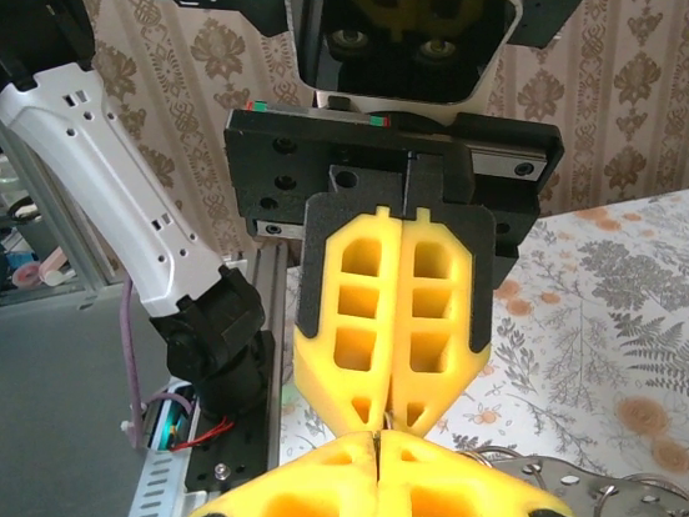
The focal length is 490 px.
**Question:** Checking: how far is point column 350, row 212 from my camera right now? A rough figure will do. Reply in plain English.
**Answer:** I'd estimate 13 centimetres.

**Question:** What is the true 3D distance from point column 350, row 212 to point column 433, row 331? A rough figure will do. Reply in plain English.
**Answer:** The distance is about 4 centimetres.

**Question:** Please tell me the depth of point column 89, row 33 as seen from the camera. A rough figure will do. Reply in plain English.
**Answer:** Roughly 37 centimetres from the viewpoint.

